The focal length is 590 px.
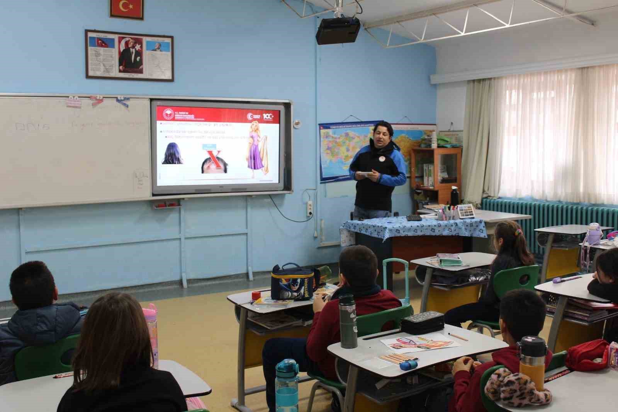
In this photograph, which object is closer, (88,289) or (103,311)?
(103,311)

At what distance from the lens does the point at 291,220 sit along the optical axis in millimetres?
7145

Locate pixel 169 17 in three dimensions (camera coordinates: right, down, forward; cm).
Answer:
(-144, -195, 616)

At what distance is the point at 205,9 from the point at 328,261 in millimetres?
3310

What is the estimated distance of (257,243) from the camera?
693 centimetres

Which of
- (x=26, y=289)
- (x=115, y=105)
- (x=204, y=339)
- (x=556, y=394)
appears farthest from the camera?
(x=115, y=105)

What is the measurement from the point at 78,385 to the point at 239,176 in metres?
5.06

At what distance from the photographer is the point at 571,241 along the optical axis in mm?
5801

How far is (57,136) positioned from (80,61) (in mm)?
767

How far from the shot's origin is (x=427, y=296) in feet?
13.8

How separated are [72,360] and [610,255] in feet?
8.84

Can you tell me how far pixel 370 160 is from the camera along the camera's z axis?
614 centimetres

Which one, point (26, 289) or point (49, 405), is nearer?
point (49, 405)

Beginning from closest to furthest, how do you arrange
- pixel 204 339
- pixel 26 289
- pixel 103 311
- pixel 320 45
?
1. pixel 103 311
2. pixel 26 289
3. pixel 204 339
4. pixel 320 45

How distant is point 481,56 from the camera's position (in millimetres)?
7656

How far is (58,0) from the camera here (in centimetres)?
561

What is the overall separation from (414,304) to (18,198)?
12.5 feet

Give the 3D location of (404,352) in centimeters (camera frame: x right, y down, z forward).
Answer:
(38, 58, 236)

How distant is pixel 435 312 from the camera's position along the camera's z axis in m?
2.71

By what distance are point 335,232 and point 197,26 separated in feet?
9.68

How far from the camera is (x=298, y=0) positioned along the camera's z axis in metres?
6.90

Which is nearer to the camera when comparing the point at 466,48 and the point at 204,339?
the point at 204,339

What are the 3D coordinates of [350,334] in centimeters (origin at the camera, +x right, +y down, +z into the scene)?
(17, 52, 241)
